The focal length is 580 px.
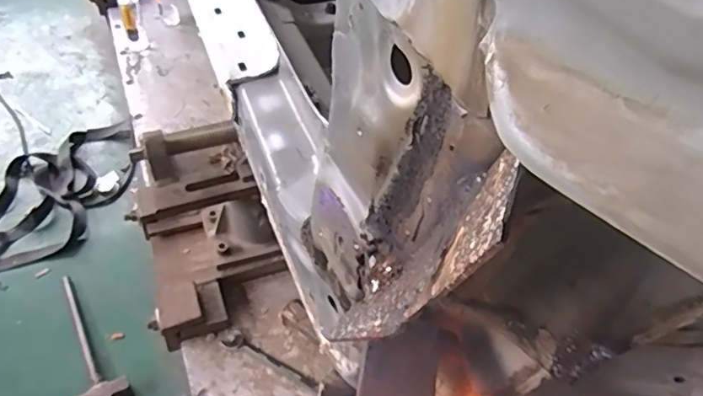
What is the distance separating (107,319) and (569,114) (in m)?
1.686

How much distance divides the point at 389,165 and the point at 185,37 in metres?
1.600

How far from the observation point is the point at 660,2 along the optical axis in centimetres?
12.3

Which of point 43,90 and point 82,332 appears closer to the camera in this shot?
point 82,332

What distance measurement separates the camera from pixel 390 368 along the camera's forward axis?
14.88 inches

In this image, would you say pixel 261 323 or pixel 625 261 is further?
pixel 261 323

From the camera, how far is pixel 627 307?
30.1 cm

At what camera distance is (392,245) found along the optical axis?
0.331 m

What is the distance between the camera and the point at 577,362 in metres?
0.337

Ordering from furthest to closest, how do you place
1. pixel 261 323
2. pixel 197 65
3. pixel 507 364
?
pixel 197 65, pixel 261 323, pixel 507 364

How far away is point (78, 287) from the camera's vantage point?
169.2cm

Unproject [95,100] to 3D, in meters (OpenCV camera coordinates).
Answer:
(-1.050, -0.399, 2.319)

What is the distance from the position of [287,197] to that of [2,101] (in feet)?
7.152

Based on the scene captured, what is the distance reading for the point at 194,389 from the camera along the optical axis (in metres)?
0.947

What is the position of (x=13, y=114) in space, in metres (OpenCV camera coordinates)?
(-1.332, -0.330, 2.221)

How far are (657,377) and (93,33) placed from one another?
8.865ft

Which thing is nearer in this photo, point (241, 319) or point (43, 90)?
point (241, 319)

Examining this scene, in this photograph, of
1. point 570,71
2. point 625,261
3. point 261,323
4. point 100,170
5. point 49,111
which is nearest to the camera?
point 570,71

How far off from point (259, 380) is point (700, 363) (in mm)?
674

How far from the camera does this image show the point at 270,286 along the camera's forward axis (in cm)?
109.0

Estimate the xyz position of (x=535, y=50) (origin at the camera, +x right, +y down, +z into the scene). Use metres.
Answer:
(0.051, -0.041, 0.160)

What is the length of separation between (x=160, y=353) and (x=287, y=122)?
108.1cm

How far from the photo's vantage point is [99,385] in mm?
1445
